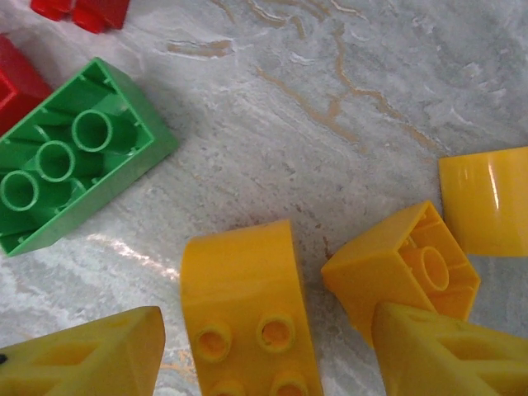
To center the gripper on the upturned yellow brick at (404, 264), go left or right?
right
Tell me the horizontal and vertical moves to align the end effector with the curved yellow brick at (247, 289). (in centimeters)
0.5 to the left and 1.7 up
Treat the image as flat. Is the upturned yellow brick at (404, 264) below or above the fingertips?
above
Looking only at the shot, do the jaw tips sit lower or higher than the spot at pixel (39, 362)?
higher
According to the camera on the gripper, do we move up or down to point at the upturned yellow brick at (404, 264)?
up
